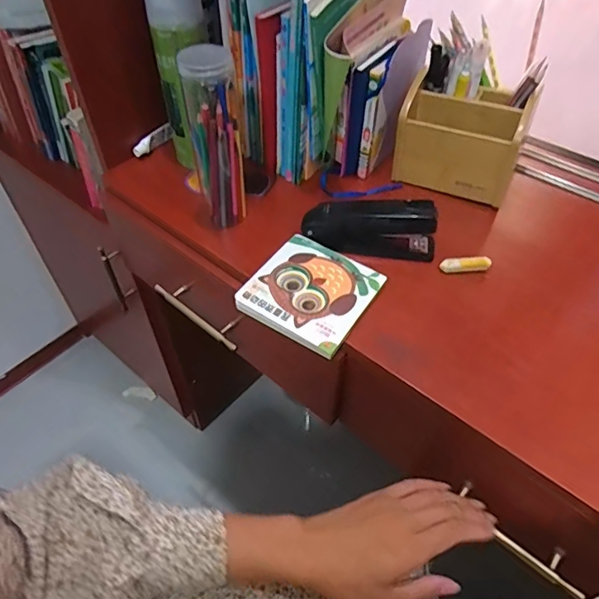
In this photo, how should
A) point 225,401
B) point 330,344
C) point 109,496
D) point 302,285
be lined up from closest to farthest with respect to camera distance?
point 109,496
point 330,344
point 302,285
point 225,401

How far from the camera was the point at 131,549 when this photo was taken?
0.38 m

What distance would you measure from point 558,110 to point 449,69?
5.033 feet

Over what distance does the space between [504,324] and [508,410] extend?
0.329 feet

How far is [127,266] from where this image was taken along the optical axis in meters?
0.83

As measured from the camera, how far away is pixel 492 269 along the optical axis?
57.4cm

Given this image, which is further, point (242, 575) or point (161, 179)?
point (161, 179)

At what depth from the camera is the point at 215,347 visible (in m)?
1.06

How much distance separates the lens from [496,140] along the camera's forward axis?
57.4 centimetres

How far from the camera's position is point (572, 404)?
18.35 inches

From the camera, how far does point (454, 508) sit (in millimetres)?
427

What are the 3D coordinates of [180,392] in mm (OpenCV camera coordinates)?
(-273, 212, 1117)

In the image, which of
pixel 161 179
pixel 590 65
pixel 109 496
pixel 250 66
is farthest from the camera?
pixel 590 65

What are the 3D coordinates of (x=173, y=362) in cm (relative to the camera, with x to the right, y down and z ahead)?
(-26.9, 13.3, 103.6)

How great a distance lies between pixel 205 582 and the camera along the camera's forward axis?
0.39 meters

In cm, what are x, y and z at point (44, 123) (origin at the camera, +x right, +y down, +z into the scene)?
(-43.1, -29.7, 82.1)

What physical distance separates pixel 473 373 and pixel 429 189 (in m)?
0.28

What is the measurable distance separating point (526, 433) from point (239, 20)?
0.55m

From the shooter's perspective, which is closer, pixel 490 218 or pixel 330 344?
pixel 330 344

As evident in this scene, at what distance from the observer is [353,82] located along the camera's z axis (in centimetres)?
57.4

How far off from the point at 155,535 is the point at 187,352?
66.4 centimetres

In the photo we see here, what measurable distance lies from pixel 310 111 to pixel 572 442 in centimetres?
45.4

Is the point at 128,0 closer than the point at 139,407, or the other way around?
the point at 128,0
